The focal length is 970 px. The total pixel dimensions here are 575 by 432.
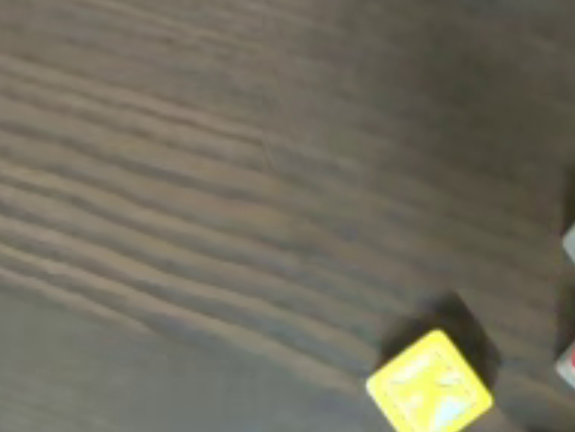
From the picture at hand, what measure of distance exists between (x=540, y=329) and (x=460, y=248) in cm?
4.0

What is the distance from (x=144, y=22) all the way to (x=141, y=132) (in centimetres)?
4.0

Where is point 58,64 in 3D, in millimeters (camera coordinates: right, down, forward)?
(-78, -52, 368)

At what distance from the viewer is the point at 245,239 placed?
34.7 centimetres

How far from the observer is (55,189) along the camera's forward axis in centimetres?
35.9

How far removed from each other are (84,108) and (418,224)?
12.4cm

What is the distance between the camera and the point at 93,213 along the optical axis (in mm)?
355

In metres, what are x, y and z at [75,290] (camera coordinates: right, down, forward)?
(-0.071, 0.027, 0.350)

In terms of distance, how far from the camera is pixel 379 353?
33.3cm

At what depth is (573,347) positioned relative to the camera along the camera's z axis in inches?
11.78

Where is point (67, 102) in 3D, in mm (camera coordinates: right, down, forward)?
(-75, -38, 365)

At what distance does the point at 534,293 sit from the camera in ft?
1.084

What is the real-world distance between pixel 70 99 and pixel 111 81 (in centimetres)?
1.6

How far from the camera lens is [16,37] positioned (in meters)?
0.372

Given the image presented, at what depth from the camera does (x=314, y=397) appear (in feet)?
1.089

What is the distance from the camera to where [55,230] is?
1.166 feet
